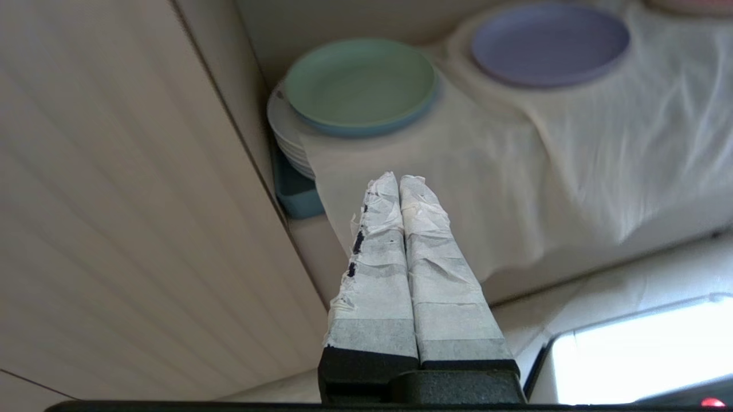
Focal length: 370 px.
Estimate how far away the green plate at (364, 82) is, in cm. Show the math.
Actual size ≈ 19.7 cm
Opposite edges: (284, 82), (436, 82)
Size in the image = 436 − 284 = 152 px
Depth = focal length × actual size ÷ size in the image = 370 × 19.7 ÷ 152 = 48.0 cm
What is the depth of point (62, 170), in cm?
29.7
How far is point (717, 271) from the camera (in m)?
0.749
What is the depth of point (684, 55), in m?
0.477
